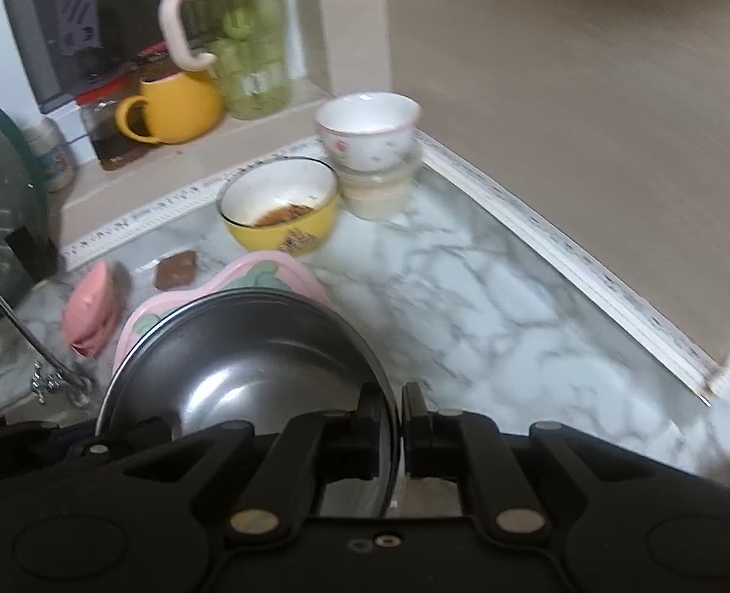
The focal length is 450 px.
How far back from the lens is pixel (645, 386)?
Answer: 12.9in
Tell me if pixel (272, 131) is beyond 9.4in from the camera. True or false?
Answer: true
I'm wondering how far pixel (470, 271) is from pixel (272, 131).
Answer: 10.9in
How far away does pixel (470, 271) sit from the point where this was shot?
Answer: 18.1in
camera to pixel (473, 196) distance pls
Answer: 17.9in
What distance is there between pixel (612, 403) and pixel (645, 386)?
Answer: 1.3in
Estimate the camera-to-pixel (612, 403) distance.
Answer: 13.3in
